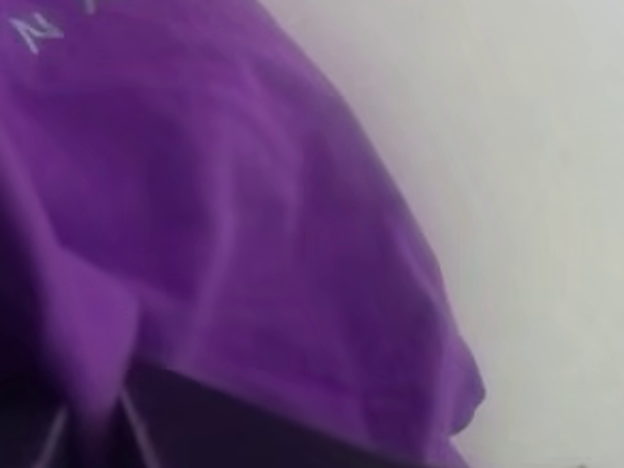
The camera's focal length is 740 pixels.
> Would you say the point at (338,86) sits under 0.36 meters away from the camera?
Yep
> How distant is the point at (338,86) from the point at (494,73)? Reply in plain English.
About 0.050 meters.
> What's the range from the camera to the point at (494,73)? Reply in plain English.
0.207 meters or so.
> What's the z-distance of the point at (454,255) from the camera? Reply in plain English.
The depth is 0.197 meters.
